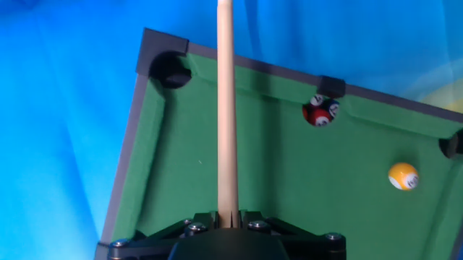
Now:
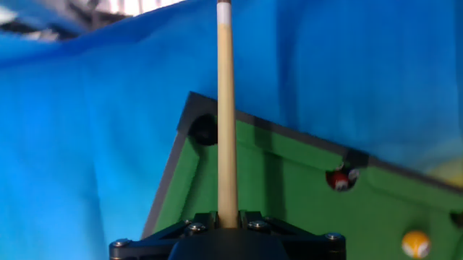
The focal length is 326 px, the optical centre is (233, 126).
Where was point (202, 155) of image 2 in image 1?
[168, 97]
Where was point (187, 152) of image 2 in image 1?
[151, 94]
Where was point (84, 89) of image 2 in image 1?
[43, 44]
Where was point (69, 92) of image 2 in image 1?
[28, 48]
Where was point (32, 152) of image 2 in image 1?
[0, 113]
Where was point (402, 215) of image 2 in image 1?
[387, 146]
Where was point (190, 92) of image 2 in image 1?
[145, 29]
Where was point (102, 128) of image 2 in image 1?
[67, 83]
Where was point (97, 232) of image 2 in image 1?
[76, 191]
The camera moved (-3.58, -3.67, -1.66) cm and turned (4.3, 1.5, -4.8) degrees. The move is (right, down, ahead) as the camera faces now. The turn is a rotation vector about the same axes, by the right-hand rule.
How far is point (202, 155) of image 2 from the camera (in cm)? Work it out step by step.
Same point in image 1: (168, 97)
Lens distortion: small
With the camera's turn undone = (168, 97) rotated by (-4.3, -1.5, 4.8) degrees = (161, 116)
Disparity in x = 161 - 202 = -41 px
Pixels from centre = 161 - 233 = -72 px
Depth = (focal length × move right - pixels from centre × move ahead) / disparity = (326 × (-3.58) - (-72) × (-1.66)) / (-41) = (-1167.08 - 119.52) / (-41) = -1286.6 / (-41) = 31.4 cm
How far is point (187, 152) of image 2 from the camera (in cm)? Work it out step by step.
Same point in image 1: (151, 94)
Lens distortion: small
With the camera's turn undone = (151, 94) rotated by (-4.3, -1.5, 4.8) degrees = (144, 111)
Disparity in x = 144 - 187 = -43 px
Pixels from centre = 144 - 233 = -89 px
Depth = (focal length × move right - pixels from centre × move ahead) / disparity = (326 × (-3.58) - (-89) × (-1.66)) / (-43) = (-1167.08 - 147.74) / (-43) = -1314.82 / (-43) = 30.6 cm
